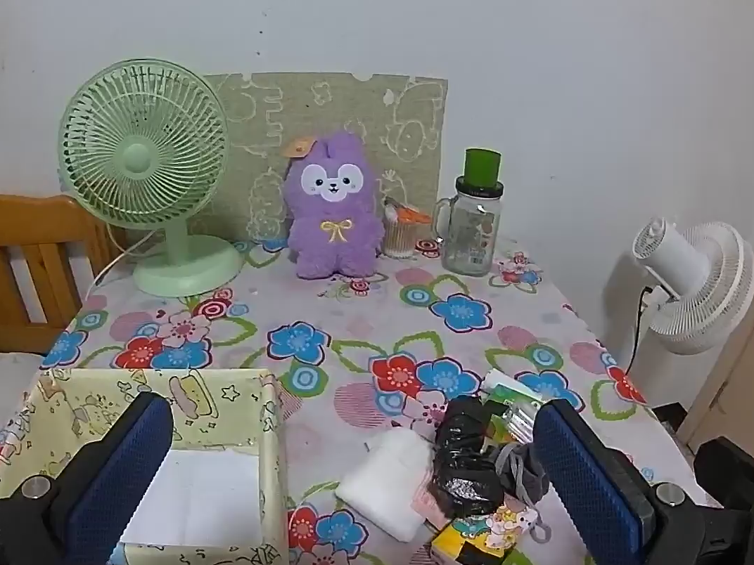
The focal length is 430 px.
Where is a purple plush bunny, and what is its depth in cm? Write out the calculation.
Location: (329, 185)
Endpoints: (289, 209), (374, 202)
Size in the image = sqrt((374 - 289)**2 + (209 - 202)**2) = 85 px
Real size ~ 12.5 cm
Distance = focal length * real size / size in the image = 430 * 12.5 / 85 = 63.2 cm
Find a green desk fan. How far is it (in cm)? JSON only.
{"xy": [141, 134], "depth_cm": 42.4}
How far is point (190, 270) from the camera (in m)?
0.599
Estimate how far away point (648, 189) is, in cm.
76.4
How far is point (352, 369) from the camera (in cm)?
46.0
